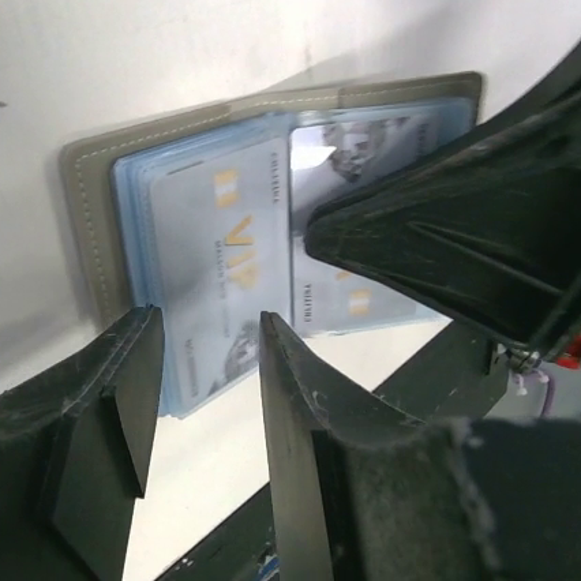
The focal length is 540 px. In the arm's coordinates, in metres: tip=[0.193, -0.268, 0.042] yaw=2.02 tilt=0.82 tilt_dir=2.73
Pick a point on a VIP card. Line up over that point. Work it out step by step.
VIP card: at (222, 261)
Spot straight below the gripper: (163, 287)
Error right in the picture ≈ 0.023 m
Error up in the picture ≈ 0.003 m
Picture right, in the arm's axes = (cos(yaw), sin(yaw)) = (cos(2.02), sin(2.02)) = (-0.434, 0.901)
Picture up, in the arm's axes = (-sin(yaw), cos(yaw)) = (-0.901, -0.434)
Move = error right × picture right + error up × picture up = 0.023 × (-0.434, 0.901) + 0.003 × (-0.901, -0.434) = (-0.013, 0.019) m
Goal = tip + move = (0.193, -0.268) + (-0.013, 0.019) = (0.180, -0.249) m
Length of the move = √((-0.013)² + 0.019²) = 0.023 m
Lined up before moving (within 0.02 m)? 0.023 ≥ 0.02, so no
